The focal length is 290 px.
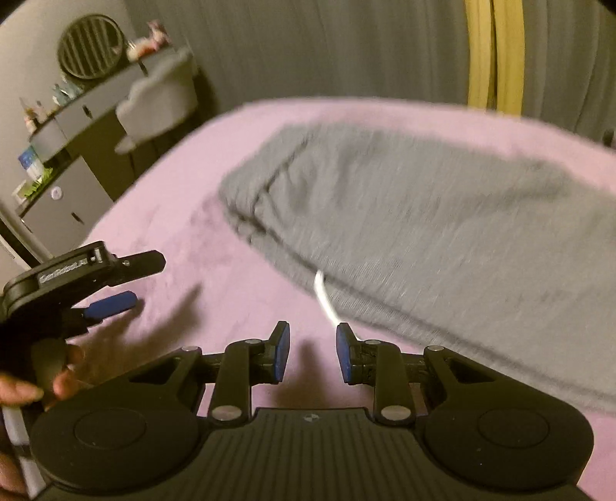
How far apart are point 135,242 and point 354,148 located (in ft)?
0.858

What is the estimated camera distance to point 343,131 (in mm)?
262

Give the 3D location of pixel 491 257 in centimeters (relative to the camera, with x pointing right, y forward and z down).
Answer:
(12.0, 16.7, -0.3)

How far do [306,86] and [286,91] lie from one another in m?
0.102

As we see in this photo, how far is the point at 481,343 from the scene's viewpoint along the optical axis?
0.134 m

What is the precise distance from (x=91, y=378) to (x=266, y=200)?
0.235 m

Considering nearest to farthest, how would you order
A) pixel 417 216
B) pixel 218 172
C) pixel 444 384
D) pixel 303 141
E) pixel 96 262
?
pixel 444 384 → pixel 96 262 → pixel 417 216 → pixel 303 141 → pixel 218 172

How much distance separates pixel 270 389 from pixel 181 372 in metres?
0.105

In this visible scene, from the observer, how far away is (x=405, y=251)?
0.597 ft

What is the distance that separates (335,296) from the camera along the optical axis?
0.616 feet

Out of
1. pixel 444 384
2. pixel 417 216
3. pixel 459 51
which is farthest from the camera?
pixel 459 51

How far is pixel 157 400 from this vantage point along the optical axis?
2.17 inches

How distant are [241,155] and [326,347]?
27.5cm

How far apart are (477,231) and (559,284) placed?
0.075 m

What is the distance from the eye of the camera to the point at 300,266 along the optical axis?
0.214 meters

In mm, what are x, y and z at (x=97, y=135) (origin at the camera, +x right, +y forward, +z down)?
(-1017, 951, -586)

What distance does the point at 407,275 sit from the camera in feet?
0.556

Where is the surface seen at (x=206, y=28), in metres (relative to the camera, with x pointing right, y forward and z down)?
(-0.498, 0.915, -1.070)

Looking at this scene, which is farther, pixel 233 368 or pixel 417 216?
pixel 417 216

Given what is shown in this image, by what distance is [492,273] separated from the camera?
0.525 ft

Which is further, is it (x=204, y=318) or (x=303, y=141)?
(x=303, y=141)

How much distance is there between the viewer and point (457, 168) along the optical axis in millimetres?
215

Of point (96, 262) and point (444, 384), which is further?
point (96, 262)
